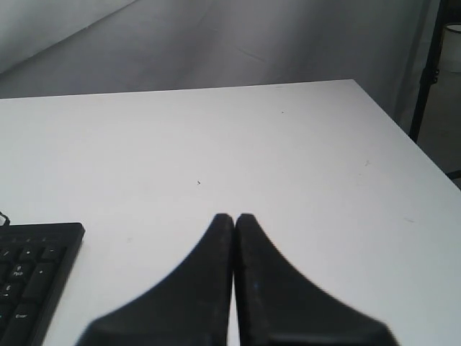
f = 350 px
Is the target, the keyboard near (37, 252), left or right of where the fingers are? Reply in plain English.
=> To line up with the keyboard near (37, 252), the gripper must shift left.
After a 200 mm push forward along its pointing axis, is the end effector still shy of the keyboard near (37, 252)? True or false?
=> false
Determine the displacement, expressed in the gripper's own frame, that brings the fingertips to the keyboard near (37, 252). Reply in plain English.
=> The hand-frame displacement from the fingertips to the keyboard near (37, 252) is 156 mm left, 100 mm down and 147 mm forward.
